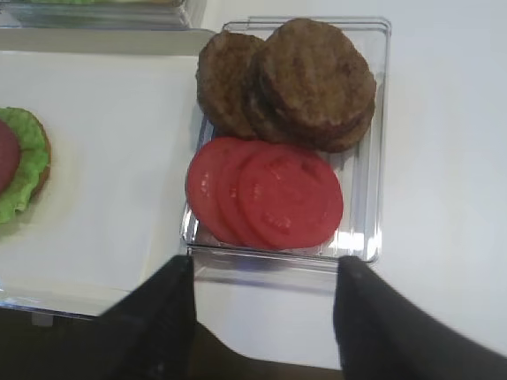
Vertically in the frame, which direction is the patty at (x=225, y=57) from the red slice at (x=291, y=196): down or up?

Up.

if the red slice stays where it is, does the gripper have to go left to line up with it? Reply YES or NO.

NO.

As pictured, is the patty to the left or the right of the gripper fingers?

Left.

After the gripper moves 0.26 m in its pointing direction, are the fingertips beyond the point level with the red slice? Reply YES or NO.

YES.

